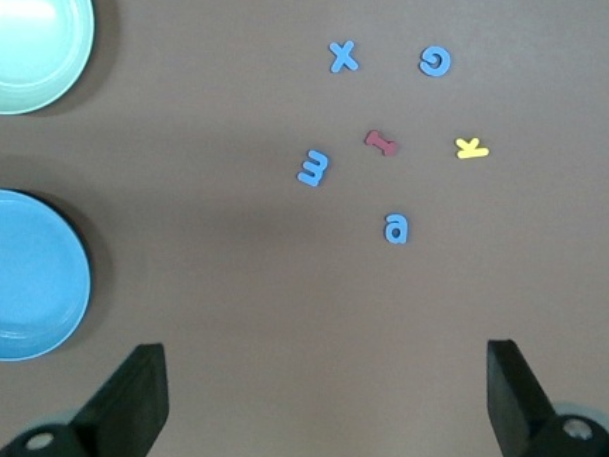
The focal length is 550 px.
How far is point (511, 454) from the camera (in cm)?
12.5
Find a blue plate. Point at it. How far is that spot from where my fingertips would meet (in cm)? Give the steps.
Where the fingertips would meet: at (327, 350), depth ≈ 16.4 cm
Blue plate: at (2, 282), depth ≈ 61.7 cm
Forward = object depth − fingertip depth = 61.7 − 16.4 = 45.3 cm
Right of the fingertips ≈ -40.2 cm
Down from the fingertips ≈ 9.0 cm
Distance = √(forward² + right² + down²) = √(45.3² + (-40.2)² + 9.0²) = 61.2 cm
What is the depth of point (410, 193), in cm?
60.5
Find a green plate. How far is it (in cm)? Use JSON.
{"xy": [2, 14], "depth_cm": 57.8}
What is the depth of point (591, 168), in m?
0.599
